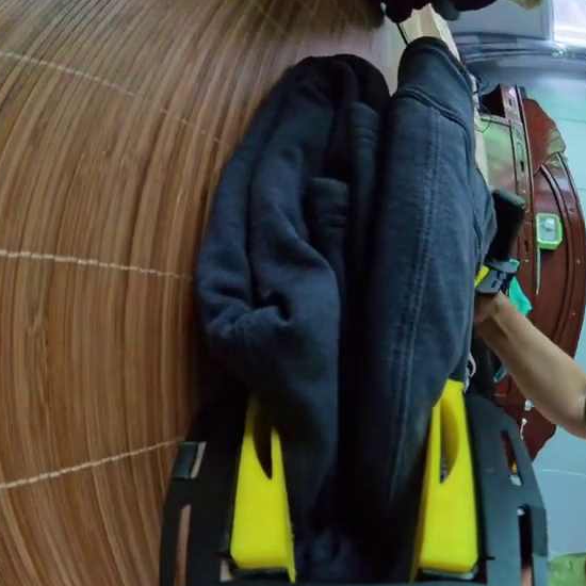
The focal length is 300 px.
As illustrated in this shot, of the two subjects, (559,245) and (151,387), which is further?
(559,245)

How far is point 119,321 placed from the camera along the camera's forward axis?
0.523 feet

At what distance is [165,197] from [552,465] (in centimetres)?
249.8

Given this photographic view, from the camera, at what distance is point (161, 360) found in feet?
0.580

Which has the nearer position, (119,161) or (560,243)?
(119,161)

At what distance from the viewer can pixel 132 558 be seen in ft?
0.420

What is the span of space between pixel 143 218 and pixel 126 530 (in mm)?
185

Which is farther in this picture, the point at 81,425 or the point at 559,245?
the point at 559,245

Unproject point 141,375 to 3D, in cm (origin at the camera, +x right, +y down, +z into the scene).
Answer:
(-9.1, 4.3, 16.5)

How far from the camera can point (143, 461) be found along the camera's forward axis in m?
0.154

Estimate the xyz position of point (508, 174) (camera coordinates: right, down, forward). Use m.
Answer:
(1.355, -0.903, 1.663)

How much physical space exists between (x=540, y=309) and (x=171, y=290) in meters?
2.090

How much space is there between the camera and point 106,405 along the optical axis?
14.5cm

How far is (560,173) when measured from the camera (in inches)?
63.38

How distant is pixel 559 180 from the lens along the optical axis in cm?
159.7

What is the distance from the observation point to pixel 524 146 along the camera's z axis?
168.1 cm

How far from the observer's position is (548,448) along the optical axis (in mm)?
1387

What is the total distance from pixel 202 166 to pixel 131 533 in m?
0.242

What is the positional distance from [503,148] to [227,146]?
2.272 m

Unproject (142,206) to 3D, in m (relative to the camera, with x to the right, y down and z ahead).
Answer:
(-0.090, -0.056, 0.173)

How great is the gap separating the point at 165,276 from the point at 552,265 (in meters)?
2.175
